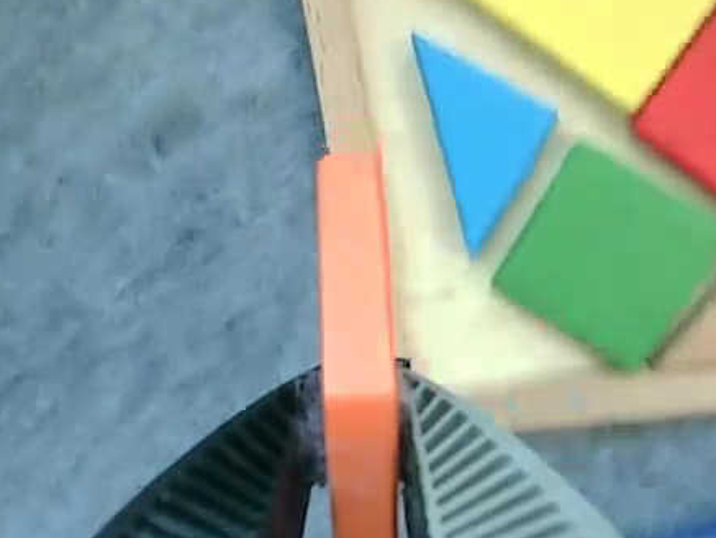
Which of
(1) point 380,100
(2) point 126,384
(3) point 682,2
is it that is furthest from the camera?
(2) point 126,384

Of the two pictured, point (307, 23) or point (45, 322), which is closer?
point (307, 23)

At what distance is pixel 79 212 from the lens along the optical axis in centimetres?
18.4

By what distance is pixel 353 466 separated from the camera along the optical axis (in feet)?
0.326

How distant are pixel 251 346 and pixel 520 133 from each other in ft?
0.264

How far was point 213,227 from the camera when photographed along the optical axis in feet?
0.585

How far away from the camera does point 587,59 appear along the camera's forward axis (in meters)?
0.148

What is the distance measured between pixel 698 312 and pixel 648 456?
36mm

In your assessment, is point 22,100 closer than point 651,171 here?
No

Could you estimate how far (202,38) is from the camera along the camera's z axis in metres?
0.173

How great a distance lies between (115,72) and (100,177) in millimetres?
25

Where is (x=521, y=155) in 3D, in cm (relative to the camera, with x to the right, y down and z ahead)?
(3.4, -2.4, 15.4)

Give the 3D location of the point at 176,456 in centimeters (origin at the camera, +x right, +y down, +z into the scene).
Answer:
(-4.6, 4.7, 18.8)

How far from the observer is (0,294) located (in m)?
0.191

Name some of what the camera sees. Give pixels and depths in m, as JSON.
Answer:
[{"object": "tray", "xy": [318, 48], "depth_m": 0.161}]

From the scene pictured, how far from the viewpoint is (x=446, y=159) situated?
158 millimetres

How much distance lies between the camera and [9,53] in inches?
7.17

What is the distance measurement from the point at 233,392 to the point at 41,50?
0.309ft
